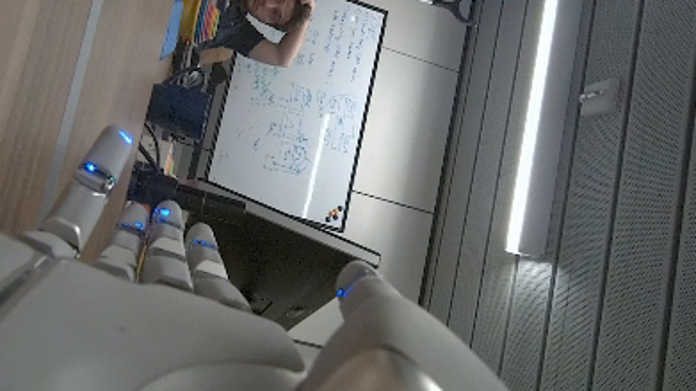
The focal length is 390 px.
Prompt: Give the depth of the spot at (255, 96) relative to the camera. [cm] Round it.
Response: roughly 205 centimeters

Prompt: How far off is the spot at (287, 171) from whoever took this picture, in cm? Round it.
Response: roughly 211 centimeters

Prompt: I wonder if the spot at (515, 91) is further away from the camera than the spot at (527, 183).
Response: yes

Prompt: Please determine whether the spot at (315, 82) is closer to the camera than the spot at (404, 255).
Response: yes

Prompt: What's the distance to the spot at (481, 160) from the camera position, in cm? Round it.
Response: roughly 245 centimeters

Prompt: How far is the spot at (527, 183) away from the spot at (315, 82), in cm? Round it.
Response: roughly 110 centimeters

